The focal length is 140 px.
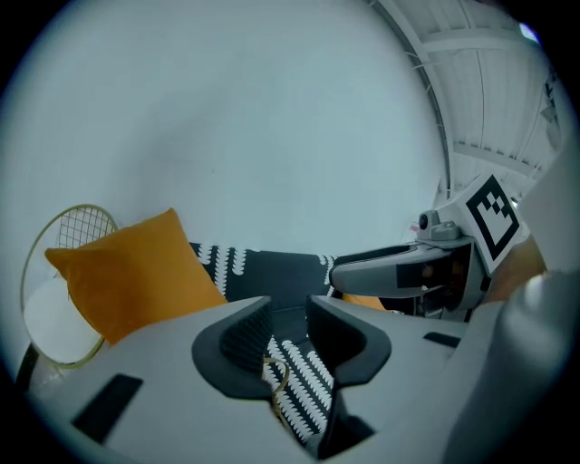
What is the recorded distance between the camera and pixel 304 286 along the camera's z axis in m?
0.759

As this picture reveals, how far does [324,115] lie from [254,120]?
34.4 cm

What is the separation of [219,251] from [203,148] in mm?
393

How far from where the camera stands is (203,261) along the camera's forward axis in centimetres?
46.7

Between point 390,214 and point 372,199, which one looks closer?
point 372,199

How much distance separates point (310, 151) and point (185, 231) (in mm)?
629

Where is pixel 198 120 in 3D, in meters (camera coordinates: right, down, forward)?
(-0.309, -0.375, 0.335)

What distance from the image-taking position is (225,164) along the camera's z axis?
0.443 meters

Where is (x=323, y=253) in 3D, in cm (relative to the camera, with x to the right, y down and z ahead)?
(21.7, 14.7, 85.0)

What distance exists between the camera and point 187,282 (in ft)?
1.001

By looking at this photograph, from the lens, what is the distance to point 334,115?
1.784 ft

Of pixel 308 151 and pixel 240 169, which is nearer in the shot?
pixel 240 169

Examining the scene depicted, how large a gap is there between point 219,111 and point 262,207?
406mm

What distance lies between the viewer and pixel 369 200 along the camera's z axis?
0.883m

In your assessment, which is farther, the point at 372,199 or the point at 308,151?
the point at 372,199

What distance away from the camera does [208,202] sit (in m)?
0.465

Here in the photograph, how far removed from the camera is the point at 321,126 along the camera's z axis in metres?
0.542

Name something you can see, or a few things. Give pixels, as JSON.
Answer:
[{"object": "gold ring", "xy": [277, 375]}, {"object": "backpack", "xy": [306, 385]}]
